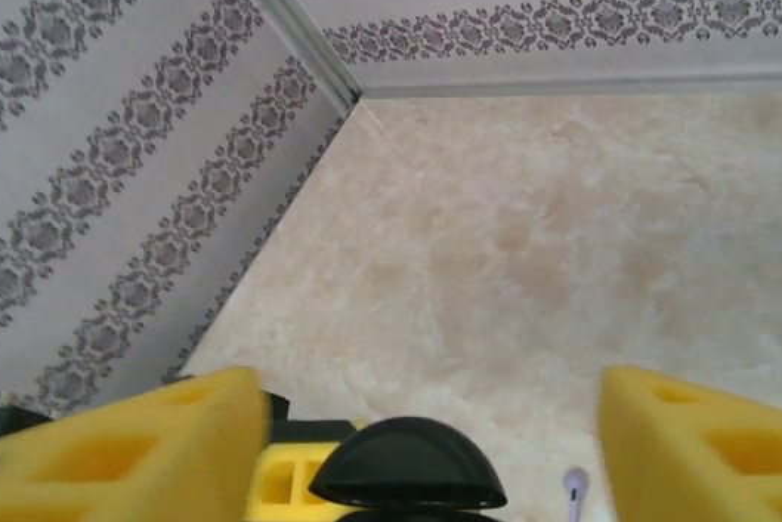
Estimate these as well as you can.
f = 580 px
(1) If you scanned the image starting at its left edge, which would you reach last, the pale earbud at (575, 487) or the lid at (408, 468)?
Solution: the pale earbud
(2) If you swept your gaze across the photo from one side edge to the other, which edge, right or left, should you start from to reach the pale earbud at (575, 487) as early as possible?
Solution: right
